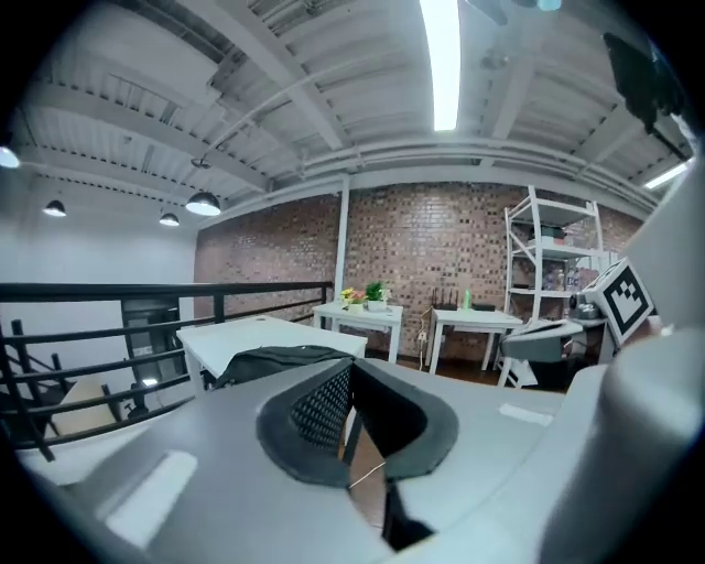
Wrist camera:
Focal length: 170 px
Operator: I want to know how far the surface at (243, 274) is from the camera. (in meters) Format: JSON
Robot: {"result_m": 3.20}
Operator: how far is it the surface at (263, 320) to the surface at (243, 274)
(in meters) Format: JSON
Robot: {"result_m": 2.81}
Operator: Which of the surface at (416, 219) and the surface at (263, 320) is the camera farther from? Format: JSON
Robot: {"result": "surface at (416, 219)"}
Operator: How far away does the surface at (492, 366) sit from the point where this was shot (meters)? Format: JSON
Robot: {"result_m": 1.55}
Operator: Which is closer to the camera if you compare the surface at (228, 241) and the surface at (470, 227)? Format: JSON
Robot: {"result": "surface at (470, 227)"}
